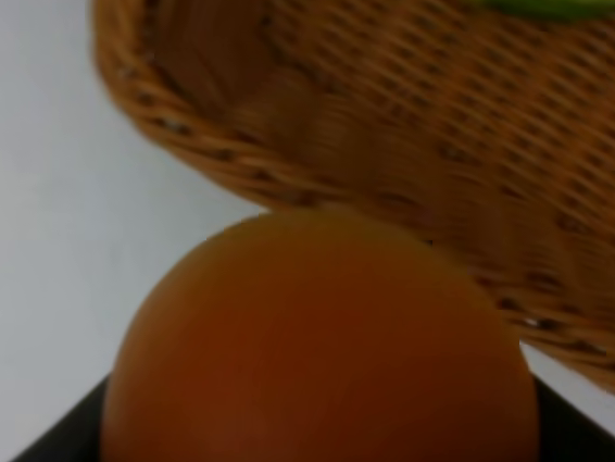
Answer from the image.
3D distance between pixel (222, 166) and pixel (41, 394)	66 millimeters
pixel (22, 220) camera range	220 millimeters
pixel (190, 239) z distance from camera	227 millimeters
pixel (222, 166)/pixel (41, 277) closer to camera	pixel (222, 166)
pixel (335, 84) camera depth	206 millimeters
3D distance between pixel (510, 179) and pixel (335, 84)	64 millimeters
